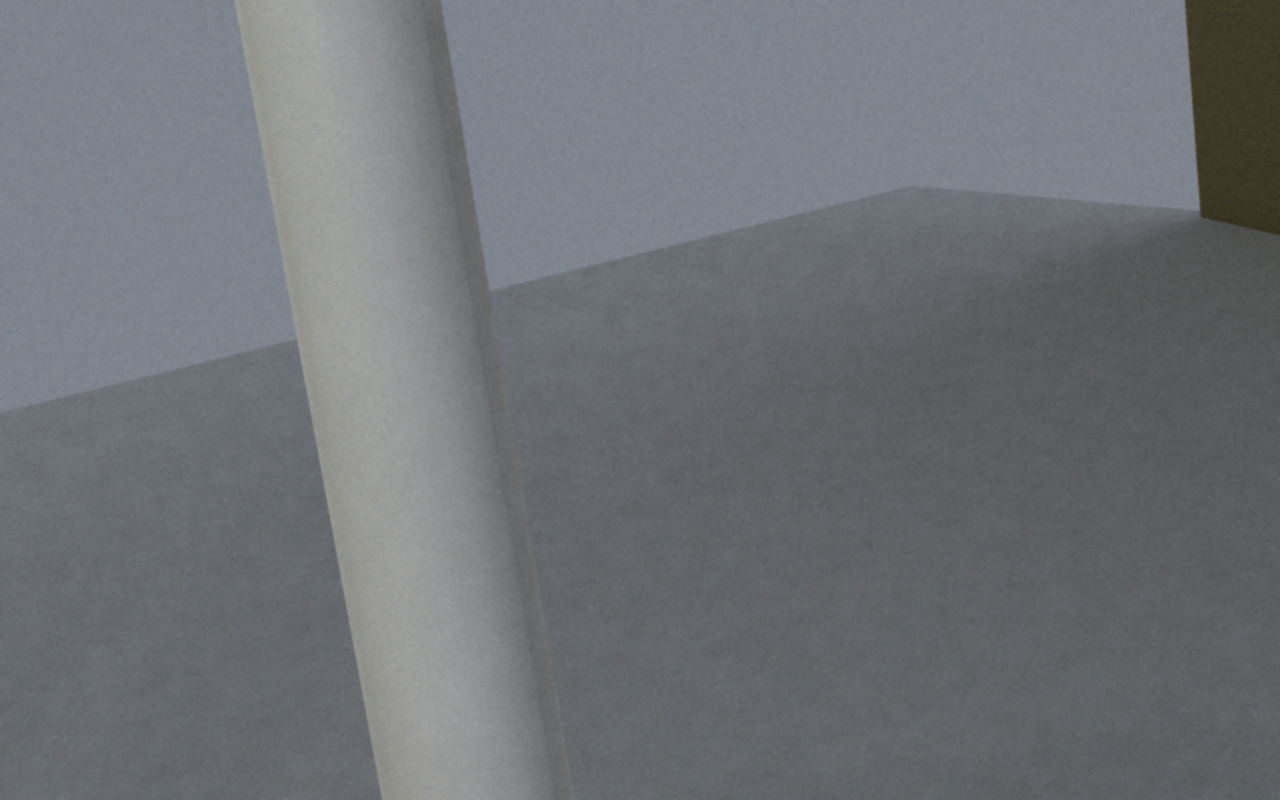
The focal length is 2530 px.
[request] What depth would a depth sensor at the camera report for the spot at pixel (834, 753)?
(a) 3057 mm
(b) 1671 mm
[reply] (a)
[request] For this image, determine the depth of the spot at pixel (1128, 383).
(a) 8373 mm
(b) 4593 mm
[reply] (b)
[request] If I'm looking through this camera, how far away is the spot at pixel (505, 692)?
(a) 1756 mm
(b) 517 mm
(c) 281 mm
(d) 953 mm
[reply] (b)
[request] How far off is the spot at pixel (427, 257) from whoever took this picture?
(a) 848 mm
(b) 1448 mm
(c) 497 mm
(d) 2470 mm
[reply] (c)
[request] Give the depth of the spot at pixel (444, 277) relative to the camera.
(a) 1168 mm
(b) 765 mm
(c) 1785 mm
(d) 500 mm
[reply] (d)
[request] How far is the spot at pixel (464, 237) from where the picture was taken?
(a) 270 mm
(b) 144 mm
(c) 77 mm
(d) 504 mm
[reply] (d)
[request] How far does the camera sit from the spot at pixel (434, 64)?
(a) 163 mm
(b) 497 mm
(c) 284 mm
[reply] (b)
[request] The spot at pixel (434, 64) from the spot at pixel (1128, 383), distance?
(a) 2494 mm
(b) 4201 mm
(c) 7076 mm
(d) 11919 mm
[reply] (b)
